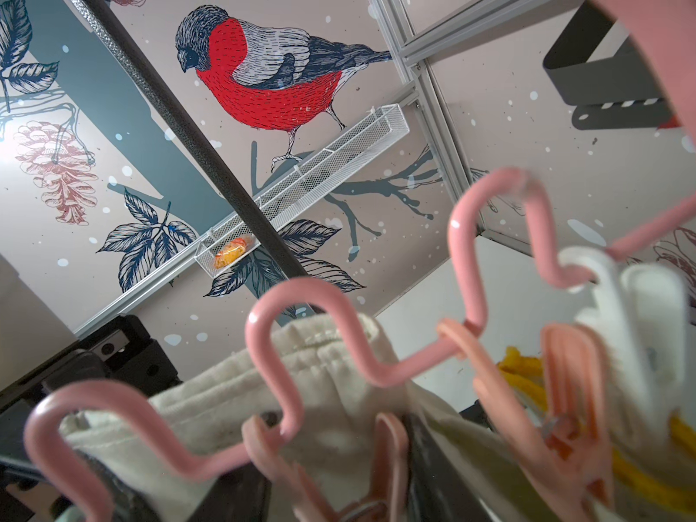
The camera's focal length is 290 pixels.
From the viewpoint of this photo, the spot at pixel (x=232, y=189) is 22.8 cm away.
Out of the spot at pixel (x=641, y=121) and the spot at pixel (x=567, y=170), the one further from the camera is the spot at pixel (x=567, y=170).
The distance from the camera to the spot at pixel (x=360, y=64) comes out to 58.9 cm.
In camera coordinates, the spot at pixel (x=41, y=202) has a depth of 50.3 cm.
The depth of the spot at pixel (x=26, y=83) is 44.8 cm.
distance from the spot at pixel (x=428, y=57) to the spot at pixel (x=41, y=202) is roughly 76.9 cm
